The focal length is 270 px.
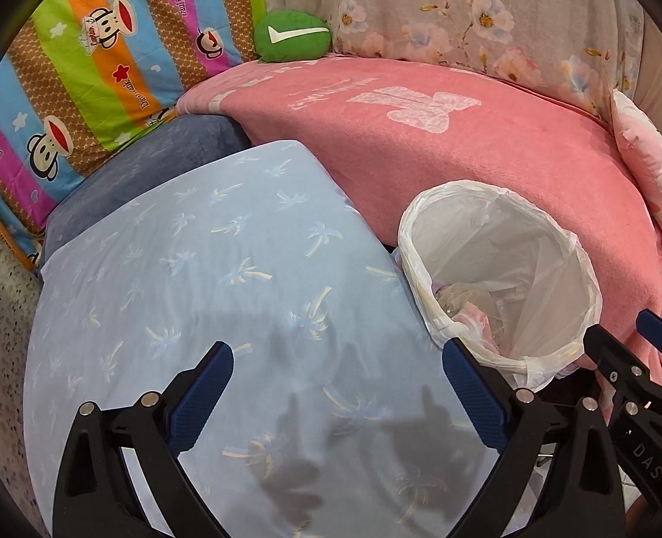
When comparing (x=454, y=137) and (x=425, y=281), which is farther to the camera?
(x=454, y=137)

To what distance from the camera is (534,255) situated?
0.969 ft

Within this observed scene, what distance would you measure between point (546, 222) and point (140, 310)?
518 mm

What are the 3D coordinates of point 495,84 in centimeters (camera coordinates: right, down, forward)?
(50.0, -56.6, 54.9)

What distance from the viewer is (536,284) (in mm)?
295

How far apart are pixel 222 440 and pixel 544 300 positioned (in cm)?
40.8

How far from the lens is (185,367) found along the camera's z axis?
8.29 inches

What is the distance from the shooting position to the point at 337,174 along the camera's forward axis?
1.614 ft

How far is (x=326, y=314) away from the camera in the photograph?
233 millimetres

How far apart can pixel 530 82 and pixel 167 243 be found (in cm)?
107.0

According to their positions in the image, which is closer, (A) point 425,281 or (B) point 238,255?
(A) point 425,281

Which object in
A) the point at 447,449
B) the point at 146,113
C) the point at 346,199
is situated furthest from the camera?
the point at 146,113

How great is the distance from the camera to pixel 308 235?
0.296m

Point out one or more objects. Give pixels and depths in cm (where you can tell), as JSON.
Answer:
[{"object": "dark blue cushion", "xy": [137, 169], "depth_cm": 54.7}, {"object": "pink blanket", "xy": [440, 156], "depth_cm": 33.1}, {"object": "bin", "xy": [500, 278], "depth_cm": 37.0}, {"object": "striped monkey-print quilt", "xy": [86, 83]}, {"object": "grey floral cover", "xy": [483, 22]}, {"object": "small green cushion", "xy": [292, 36]}]

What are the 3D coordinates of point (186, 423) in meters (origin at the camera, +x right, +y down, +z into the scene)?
(-0.044, 0.047, 0.062)

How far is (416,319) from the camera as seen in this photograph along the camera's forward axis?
21.9 centimetres

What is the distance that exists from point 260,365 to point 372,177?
35.5 cm

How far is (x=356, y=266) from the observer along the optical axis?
0.262m
